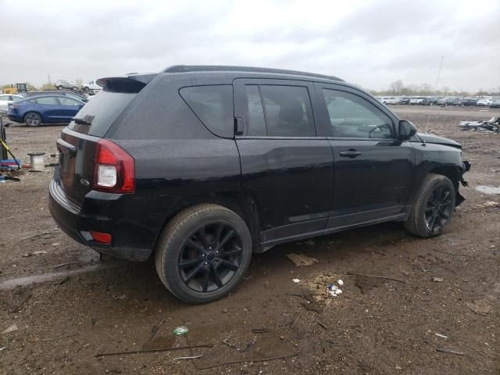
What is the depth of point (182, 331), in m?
2.90
